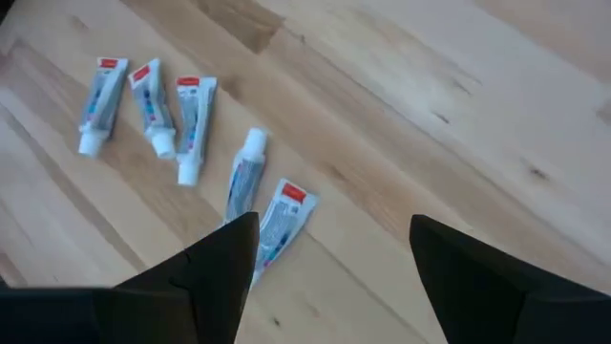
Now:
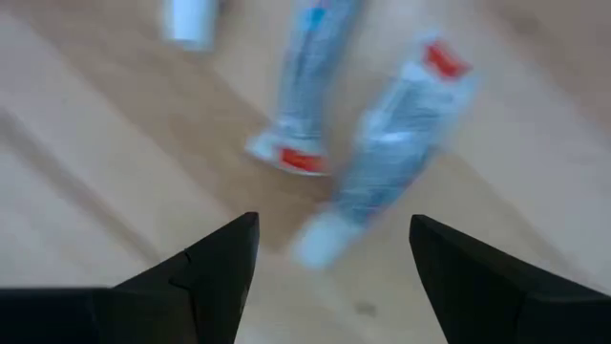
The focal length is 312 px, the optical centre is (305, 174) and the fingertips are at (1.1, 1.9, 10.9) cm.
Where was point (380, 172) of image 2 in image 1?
[268, 243]
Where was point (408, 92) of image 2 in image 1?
[274, 209]
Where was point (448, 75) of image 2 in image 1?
[294, 198]
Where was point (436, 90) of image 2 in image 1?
[286, 207]
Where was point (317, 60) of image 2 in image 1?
[237, 194]
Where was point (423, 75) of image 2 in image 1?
[282, 199]
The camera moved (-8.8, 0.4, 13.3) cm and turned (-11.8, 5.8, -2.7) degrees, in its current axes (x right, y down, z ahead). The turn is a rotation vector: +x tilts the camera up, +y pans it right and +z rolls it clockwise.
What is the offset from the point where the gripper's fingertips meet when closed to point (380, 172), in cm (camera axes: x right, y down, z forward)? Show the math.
Same point in image 1: (268, 243)
Lens distortion: small
Without the rotation = (268, 243) rotated by (11.8, -5.8, 2.7) degrees = (235, 176)
Shift in x = 235 − 380 = -145 px
Pixels from centre = 235 − 305 = -70 px
Depth = (focal length × move right − pixels from centre × move ahead) / shift = (312 × (-8.8) − (-70) × 13.3) / (-145) = (-2745.6 − (-931)) / (-145) = -1814.6 / (-145) = 12.5 cm
Right of the camera = (x − centre x) × depth / focal length = (380 − 305) × 12.5 / 312 = 3.0 cm
Down from the camera = (y − centre y) × depth / focal length = (172 − 174) × 12.5 / 312 = -0.1 cm
Offset = (right, down, depth) − fingertips = (3.0, -0.1, 12.5) − (1.1, 1.9, 10.9) = (1.9, -2.0, 1.6) cm
Between the fingers? no
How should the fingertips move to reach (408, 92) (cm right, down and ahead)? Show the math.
Same point in image 1: (274, 209)
Lens distortion: small
Without the rotation = (274, 209) rotated by (11.8, -5.8, 2.7) degrees = (242, 142)
Shift in x = 242 − 408 = -166 px
Pixels from centre = 242 − 305 = -63 px
Depth = (focal length × move right − pixels from centre × move ahead) / shift = (312 × (-8.8) − (-63) × 13.3) / (-166) = (-2745.6 − (-837.9)) / (-166) = -1907.7 / (-166) = 11.5 cm
Right of the camera = (x − centre x) × depth / focal length = (408 − 305) × 11.5 / 312 = 3.8 cm
Down from the camera = (y − centre y) × depth / focal length = (92 − 174) × 11.5 / 312 = -3.0 cm
Offset = (right, down, depth) − fingertips = (3.8, -3.0, 11.5) − (1.1, 1.9, 10.9) = (2.7, -4.9, 0.6) cm
Between the fingers? no
